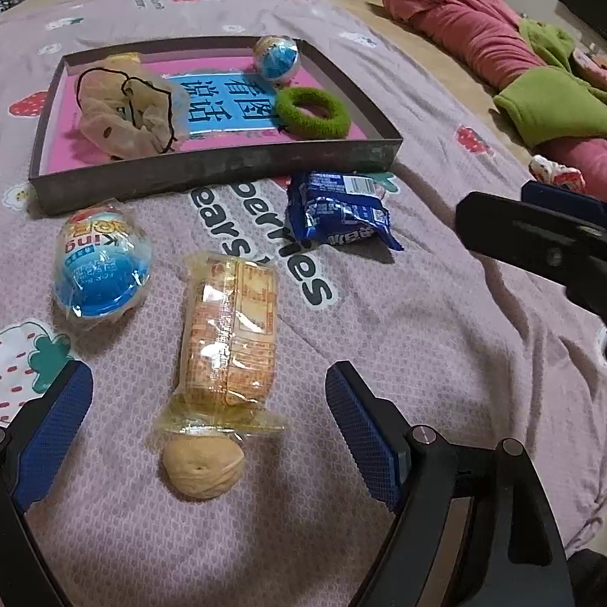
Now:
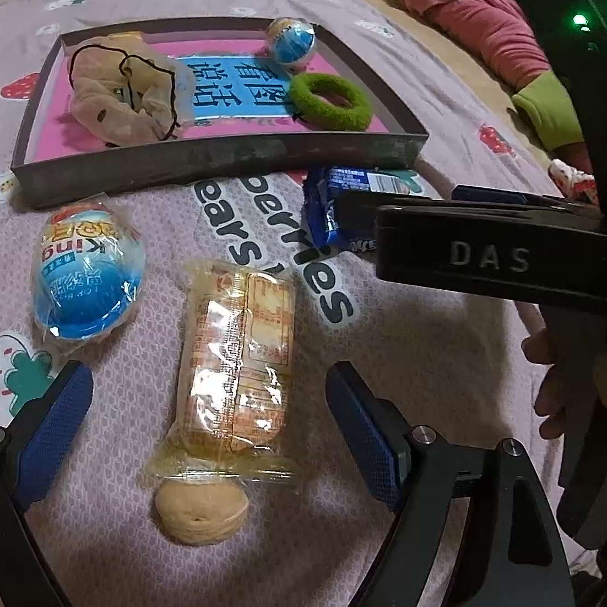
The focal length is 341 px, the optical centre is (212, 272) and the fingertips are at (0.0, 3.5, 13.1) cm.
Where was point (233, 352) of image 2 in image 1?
[226, 324]
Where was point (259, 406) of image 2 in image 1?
[249, 367]
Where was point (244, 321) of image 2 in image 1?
[234, 300]
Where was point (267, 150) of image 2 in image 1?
[255, 160]
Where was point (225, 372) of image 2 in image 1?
[219, 340]
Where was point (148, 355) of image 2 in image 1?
[156, 334]
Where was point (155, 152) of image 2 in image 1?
[156, 164]
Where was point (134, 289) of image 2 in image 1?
[143, 276]
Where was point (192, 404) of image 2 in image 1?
[192, 365]
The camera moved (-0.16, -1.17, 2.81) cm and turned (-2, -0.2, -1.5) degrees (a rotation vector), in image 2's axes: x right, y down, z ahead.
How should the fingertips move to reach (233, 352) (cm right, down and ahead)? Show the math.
Match in image 1: (226, 324)
Lens distortion: small
Corrected for the turn = (226, 324) rotated by (2, 0.2, 1.5) degrees = (226, 312)
Disparity in y = 312 - 352 = -40 px
Pixels from centre = 312 - 272 = 40 px
Depth = (focal length * move down - pixels from centre * move ahead) / disparity = (341 * (-1.17) - 40 * 2.81) / (-40) = (-398.97 - 112.4) / (-40) = -511.37 / (-40) = 12.8 cm
Right of the camera = (x - centre x) * depth / focal length = (233 - 212) * 12.8 / 341 = 0.8 cm
Down from the camera = (y - centre y) * depth / focal length = (352 - 272) * 12.8 / 341 = 3.0 cm
Offset = (right, down, depth) - fingertips = (0.8, 3.0, 12.8) - (0.0, 3.5, 13.1) = (0.8, -0.5, -0.3) cm
Between the fingers? yes
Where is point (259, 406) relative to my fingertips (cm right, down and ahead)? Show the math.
Match in image 1: (249, 367)
Lens distortion: too large to triangulate
Depth by eye ~ 11.4 cm
Right of the camera ~ 1.7 cm
Down from the camera ~ 4.8 cm
Offset = (right, down, depth) - fingertips = (1.7, 4.8, 11.4) - (0.0, 3.5, 13.1) = (1.7, 1.3, -1.7) cm
Between the fingers? yes
